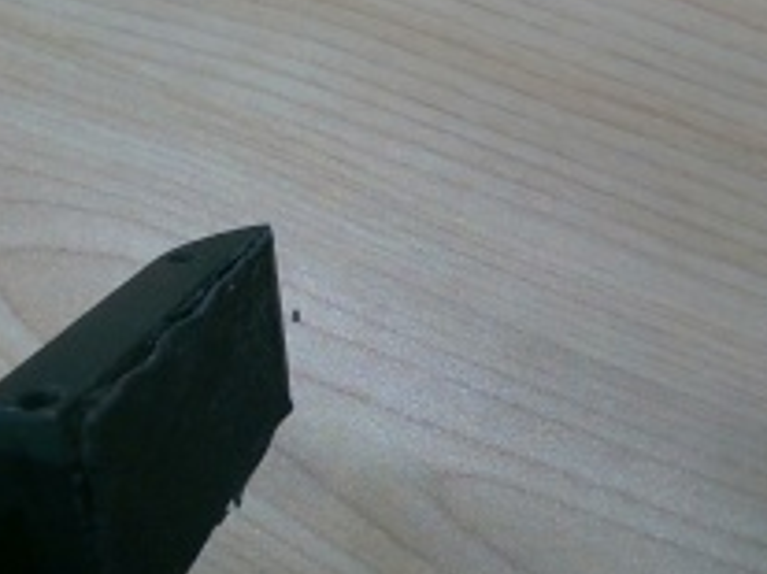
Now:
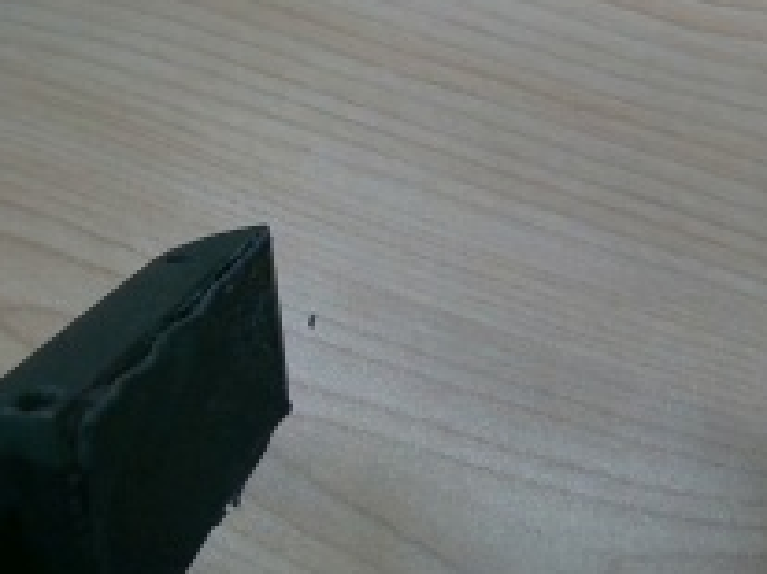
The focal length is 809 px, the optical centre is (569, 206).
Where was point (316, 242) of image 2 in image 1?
[482, 288]
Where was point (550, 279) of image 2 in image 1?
[728, 338]
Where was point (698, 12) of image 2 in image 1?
out of view
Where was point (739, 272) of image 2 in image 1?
out of view
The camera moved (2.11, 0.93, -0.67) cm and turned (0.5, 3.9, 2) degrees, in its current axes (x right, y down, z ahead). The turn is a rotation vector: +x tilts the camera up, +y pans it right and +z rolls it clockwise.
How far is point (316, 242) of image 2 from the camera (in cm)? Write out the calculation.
Match in image 1: (482, 288)
Lens distortion: small
Corrected for the turn = (482, 288) rotated by (-0.5, -3.9, -2) degrees = (429, 300)
Parallax in x = 429 - 316 = 113 px
Pixels from centre = 429 - 569 = -140 px
Depth = (focal length · move right - pixels from centre · move ahead) / parallax = (809 · 2.11 - (-140) · (-0.67)) / 113 = (1706.99 - 93.8) / 113 = 1613.19 / 113 = 14.3 cm
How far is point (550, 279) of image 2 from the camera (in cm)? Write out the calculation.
Match in image 1: (728, 338)
Lens distortion: small
Corrected for the turn = (728, 338) rotated by (-0.5, -3.9, -2) degrees = (676, 339)
Parallax in x = 676 - 550 = 126 px
Pixels from centre = 676 - 569 = 107 px
Depth = (focal length · move right - pixels from centre · move ahead) / parallax = (809 · 2.11 - 107 · (-0.67)) / 126 = (1706.99 - (-71.69)) / 126 = 1778.68 / 126 = 14.1 cm
